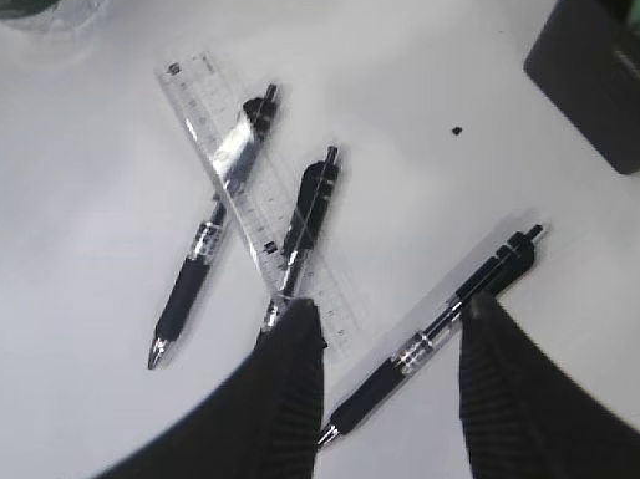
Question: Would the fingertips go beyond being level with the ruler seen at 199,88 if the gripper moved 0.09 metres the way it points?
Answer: no

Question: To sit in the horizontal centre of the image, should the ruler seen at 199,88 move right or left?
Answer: right

